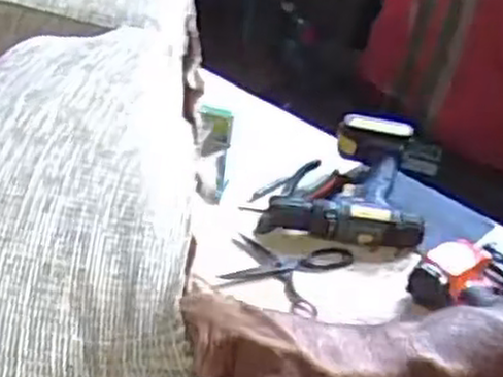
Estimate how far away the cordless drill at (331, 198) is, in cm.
113.2
